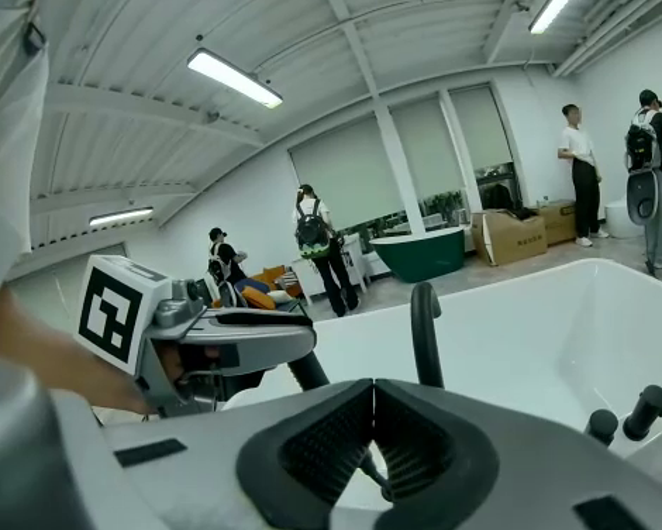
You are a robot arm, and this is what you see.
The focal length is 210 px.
As far as I can tell, the spot at pixel column 219, row 205 is 3.85m from the camera.
The distance between the camera and the spot at pixel column 240, row 126 comes out to 2.61m.
Out of the spot at pixel column 330, row 109 and the spot at pixel column 254, row 154, closest to the camera is the spot at pixel column 330, row 109.
The estimated depth of the spot at pixel column 435, row 114 from the camera is 2.47m.
The depth of the spot at pixel column 533, row 192 is 2.06m.
